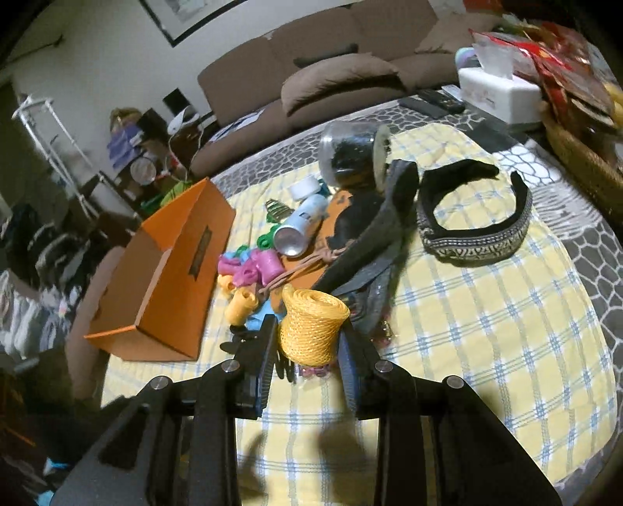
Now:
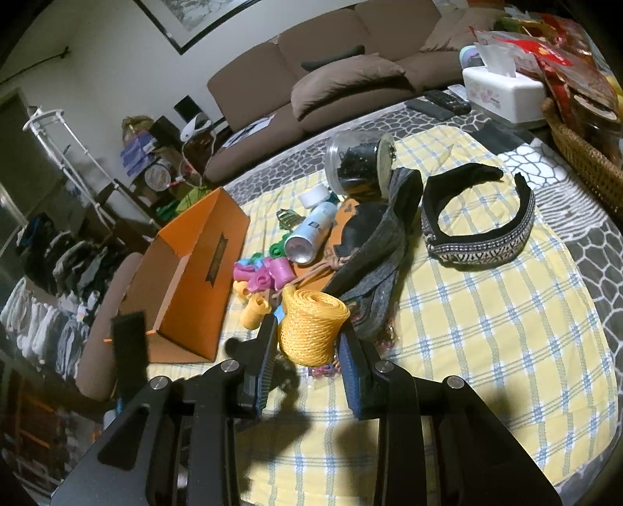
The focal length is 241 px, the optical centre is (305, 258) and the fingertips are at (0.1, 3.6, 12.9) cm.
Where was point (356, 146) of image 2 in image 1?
[350, 136]
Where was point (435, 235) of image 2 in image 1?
[433, 229]
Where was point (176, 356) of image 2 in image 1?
[157, 354]
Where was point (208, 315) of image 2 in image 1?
[191, 310]
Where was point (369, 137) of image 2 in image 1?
[365, 129]
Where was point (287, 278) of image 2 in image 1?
[275, 271]
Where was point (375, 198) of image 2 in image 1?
[369, 190]
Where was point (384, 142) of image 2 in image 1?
[380, 134]
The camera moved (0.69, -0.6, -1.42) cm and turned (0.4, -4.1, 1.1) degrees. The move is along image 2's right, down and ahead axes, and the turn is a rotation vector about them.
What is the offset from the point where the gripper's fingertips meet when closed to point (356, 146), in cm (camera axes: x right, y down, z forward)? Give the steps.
Match in image 1: (350, 136)
Lens distortion: too large to triangulate
Estimated depth ≈ 23.2 cm
Right of the camera ≈ 5.4 cm
Down from the camera ≈ -12.0 cm
Offset = (right, down, depth) − fingertips = (5.4, -12.0, 23.2) − (0.1, 3.6, 12.9) = (5.3, -15.6, 10.3) cm
Is that point where the fingertips would close? no
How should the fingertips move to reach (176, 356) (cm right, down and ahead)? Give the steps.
Match in image 1: (157, 354)
Lens distortion: too large to triangulate
Estimated depth ≈ 28.1 cm
Right of the camera ≈ -18.2 cm
Down from the camera ≈ 13.7 cm
Offset = (right, down, depth) − fingertips = (-18.2, 13.7, 28.1) − (0.1, 3.6, 12.9) = (-18.3, 10.1, 15.2) cm
Is that point where the fingertips would close? no
